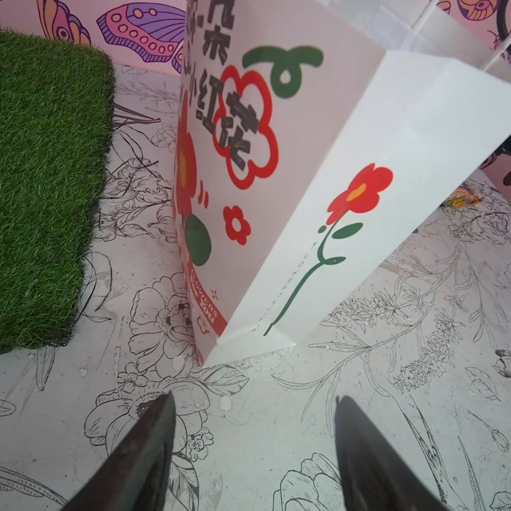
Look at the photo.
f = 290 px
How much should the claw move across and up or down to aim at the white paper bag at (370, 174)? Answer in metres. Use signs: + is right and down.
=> +0.051, -0.058
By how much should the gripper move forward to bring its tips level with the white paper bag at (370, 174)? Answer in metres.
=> 0.066
